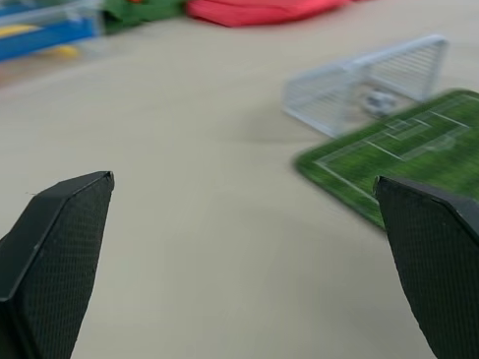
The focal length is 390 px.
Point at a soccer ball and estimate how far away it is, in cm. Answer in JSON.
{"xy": [378, 102], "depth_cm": 32.5}
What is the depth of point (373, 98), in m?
0.330
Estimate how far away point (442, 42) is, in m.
0.290
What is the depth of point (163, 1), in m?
0.591
